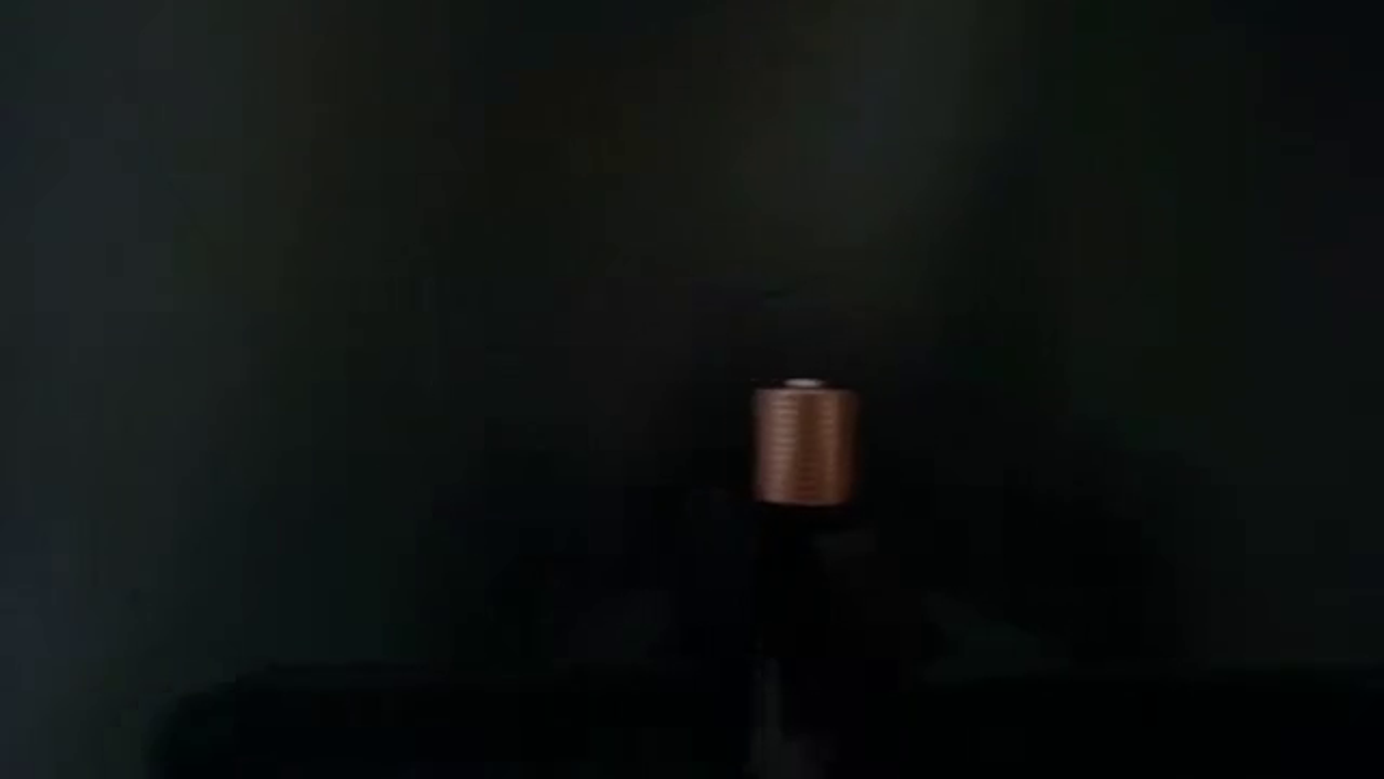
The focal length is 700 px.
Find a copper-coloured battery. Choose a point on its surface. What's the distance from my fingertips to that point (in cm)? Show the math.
Where the fingertips would meet: pixel (761, 518), depth ≈ 11.0 cm
Copper-coloured battery: pixel (805, 410), depth ≈ 9.7 cm
Forward = object depth - fingertip depth = 9.7 - 11.0 = -1.3 cm
Right of the fingertips ≈ 0.5 cm
Down from the fingertips ≈ -1.7 cm
Straight-line distance = √(forward² + right² + down²) = √((-1.3)² + 0.5² + (-1.7)²) = 2.2 cm
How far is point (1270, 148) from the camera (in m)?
0.094
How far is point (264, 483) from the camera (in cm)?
10.9
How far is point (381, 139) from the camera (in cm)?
10.5
